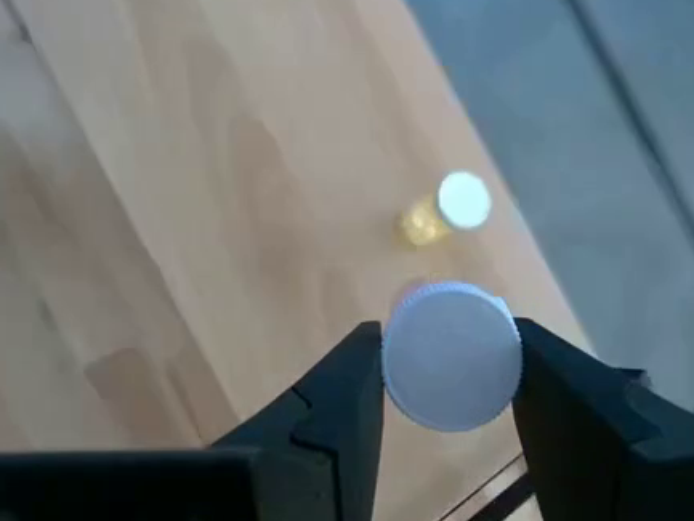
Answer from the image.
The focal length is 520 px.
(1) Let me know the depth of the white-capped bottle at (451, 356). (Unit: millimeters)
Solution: 91
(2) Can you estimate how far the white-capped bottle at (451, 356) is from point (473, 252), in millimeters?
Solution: 220
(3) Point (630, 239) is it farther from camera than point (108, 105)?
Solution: yes
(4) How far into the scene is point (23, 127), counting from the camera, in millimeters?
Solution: 389
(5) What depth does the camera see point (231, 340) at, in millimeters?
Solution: 257
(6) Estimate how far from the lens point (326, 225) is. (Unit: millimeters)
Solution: 282
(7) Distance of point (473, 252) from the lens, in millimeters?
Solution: 303
